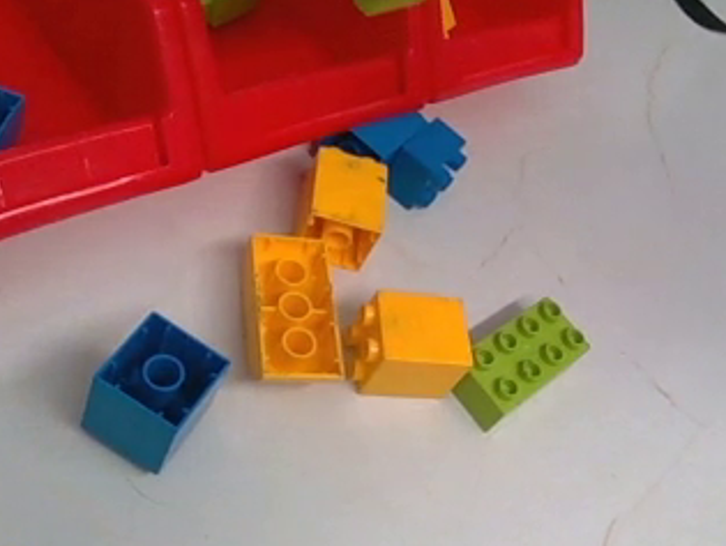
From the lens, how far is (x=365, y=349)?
35.7cm

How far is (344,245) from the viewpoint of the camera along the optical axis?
38.9 centimetres

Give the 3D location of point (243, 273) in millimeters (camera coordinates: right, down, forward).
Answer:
(-48, 0, 383)

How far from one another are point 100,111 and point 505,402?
20.5 cm

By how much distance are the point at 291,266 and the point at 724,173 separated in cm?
31.6

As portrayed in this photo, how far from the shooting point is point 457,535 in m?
0.35

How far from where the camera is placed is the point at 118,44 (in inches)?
14.07

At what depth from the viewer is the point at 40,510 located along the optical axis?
30.9cm

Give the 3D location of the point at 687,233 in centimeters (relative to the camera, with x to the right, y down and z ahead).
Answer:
(18.6, -2.2, 50.0)

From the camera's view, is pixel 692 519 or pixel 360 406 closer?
pixel 360 406

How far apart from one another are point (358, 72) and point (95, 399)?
0.18m

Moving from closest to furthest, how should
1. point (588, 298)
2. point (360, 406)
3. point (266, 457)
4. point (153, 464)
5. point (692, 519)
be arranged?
point (153, 464)
point (266, 457)
point (360, 406)
point (692, 519)
point (588, 298)

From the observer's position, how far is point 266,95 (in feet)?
1.22

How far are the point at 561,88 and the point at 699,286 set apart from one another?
14.4cm

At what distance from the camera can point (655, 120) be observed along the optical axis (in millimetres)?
547

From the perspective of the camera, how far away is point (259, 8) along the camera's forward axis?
18.47 inches

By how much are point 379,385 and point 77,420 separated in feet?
0.36

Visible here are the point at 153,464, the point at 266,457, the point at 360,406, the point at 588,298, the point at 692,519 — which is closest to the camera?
the point at 153,464

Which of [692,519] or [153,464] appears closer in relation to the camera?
[153,464]

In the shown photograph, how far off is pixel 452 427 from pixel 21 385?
16.3 cm

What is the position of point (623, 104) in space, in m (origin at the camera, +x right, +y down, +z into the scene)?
(0.161, -0.104, 0.544)

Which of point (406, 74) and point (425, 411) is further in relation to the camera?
point (406, 74)

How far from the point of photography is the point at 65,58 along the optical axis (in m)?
0.40
